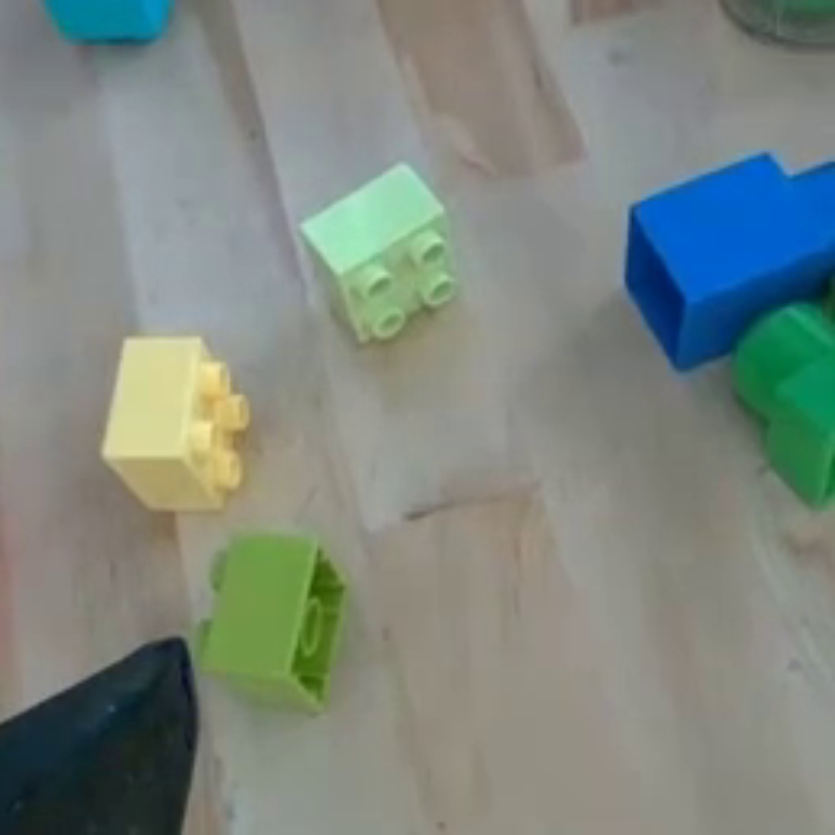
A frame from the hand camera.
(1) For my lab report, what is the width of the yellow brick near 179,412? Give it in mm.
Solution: Approximately 35 mm
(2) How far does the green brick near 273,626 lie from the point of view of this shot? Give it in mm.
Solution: Approximately 221 mm
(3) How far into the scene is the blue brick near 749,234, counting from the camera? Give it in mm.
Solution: Approximately 248 mm
